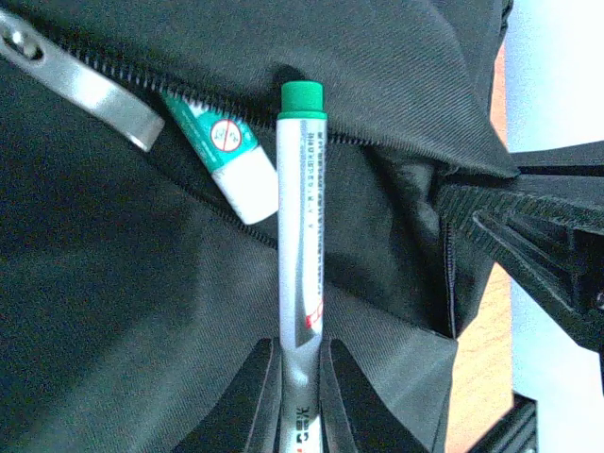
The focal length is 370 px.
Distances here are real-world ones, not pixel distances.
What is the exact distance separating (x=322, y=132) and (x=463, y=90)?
57 mm

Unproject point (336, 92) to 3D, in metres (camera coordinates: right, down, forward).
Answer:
(0.010, -0.035, 0.095)

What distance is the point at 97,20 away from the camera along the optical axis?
7.4cm

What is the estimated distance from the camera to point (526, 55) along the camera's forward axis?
1.813 ft

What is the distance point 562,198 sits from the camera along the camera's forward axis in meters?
0.11

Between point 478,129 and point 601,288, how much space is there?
70 mm

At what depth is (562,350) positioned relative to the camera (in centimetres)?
54.7

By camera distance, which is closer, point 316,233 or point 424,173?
point 316,233

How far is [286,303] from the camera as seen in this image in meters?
0.09

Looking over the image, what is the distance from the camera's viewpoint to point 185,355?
4.73 inches

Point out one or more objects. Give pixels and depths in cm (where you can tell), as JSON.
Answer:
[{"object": "white-and-green tube", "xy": [231, 156]}, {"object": "silver marker", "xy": [302, 237], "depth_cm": 8.2}]

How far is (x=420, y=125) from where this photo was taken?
0.11 m

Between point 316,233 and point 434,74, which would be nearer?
point 316,233

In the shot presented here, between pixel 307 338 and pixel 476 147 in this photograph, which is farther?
pixel 476 147

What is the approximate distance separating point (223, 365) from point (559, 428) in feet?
2.15

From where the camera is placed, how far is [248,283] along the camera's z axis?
0.443ft

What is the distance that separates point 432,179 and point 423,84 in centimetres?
4.3

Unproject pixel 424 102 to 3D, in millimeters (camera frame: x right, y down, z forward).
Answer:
(36, -36, 106)
